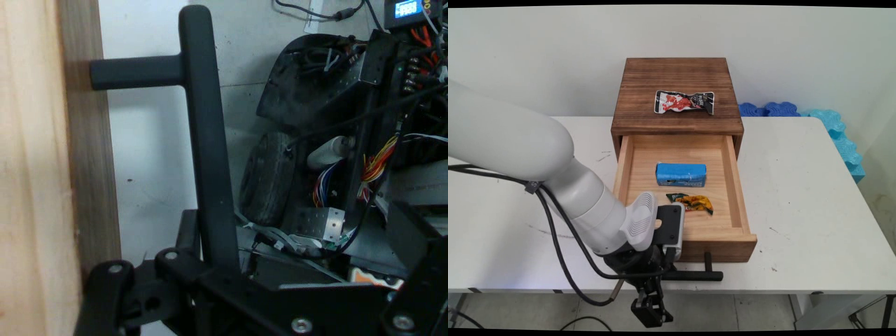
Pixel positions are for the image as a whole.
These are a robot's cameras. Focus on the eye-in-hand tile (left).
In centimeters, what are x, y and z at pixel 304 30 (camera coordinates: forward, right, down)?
(83.1, 15.7, -26.8)

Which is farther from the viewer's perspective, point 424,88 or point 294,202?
point 294,202

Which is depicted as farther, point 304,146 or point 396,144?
point 304,146

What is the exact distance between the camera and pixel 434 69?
516 mm

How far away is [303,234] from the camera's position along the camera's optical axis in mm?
581

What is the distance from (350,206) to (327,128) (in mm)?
128

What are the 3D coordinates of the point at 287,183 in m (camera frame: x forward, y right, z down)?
(0.647, 0.096, 0.025)

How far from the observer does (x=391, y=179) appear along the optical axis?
0.562 metres

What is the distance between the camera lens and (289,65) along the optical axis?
0.683m

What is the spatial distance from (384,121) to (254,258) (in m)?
0.283

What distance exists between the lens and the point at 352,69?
56.8 cm

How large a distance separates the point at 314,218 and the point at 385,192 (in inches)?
3.90

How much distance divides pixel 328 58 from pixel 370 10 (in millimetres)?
289

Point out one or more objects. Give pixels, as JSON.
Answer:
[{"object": "handle", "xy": [206, 139]}]

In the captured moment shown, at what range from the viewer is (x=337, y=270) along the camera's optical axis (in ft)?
2.101

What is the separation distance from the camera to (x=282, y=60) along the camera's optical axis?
68.5 centimetres

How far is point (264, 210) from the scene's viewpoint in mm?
659
